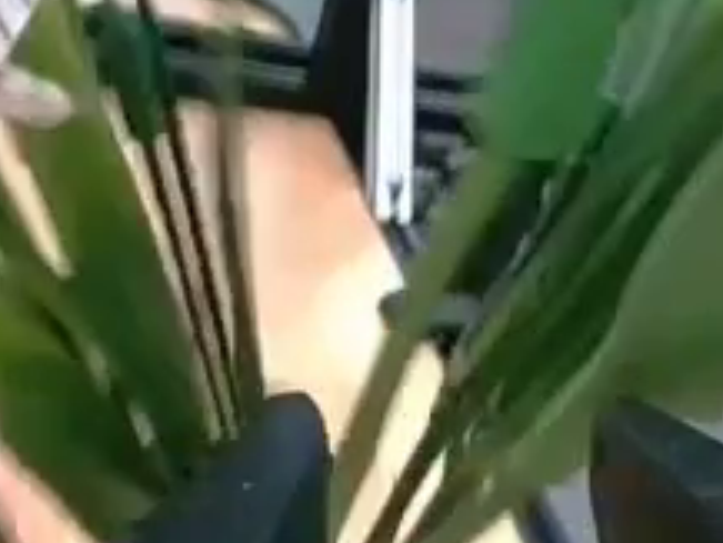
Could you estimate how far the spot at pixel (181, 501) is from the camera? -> 0.080 m
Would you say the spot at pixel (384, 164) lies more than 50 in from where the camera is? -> no
